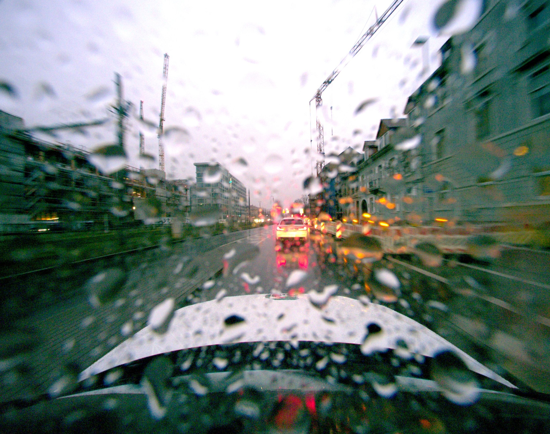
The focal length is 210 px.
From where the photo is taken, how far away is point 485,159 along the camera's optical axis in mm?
11395

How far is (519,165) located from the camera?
382 inches

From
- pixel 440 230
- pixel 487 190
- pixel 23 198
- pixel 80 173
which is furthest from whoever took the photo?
pixel 80 173

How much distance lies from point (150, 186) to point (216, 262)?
77126 mm

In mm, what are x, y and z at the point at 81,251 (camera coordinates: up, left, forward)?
(-1634, 9050, 9455)

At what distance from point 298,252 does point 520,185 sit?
35.9 ft

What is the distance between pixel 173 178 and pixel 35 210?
3713 centimetres

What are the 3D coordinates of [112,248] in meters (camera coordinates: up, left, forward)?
(-1.58, 8.07, 10.01)

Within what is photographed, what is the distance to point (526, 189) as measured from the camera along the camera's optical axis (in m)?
9.46

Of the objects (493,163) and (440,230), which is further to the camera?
(493,163)

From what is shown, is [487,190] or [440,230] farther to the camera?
[487,190]

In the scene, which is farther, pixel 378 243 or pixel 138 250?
pixel 138 250

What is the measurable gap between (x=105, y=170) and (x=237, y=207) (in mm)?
42980

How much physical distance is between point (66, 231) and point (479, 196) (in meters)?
46.3

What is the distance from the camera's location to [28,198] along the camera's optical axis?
3967cm

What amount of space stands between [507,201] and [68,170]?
6237cm

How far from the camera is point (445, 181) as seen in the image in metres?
14.5

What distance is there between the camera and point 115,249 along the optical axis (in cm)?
951

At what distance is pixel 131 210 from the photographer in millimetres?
59085

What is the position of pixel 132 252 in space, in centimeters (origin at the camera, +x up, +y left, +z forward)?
(-156, 632, 887)

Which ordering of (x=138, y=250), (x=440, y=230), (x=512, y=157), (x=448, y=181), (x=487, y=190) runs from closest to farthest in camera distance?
(x=440, y=230), (x=138, y=250), (x=512, y=157), (x=487, y=190), (x=448, y=181)

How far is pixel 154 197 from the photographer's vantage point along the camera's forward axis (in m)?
69.7

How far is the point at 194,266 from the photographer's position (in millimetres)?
5900
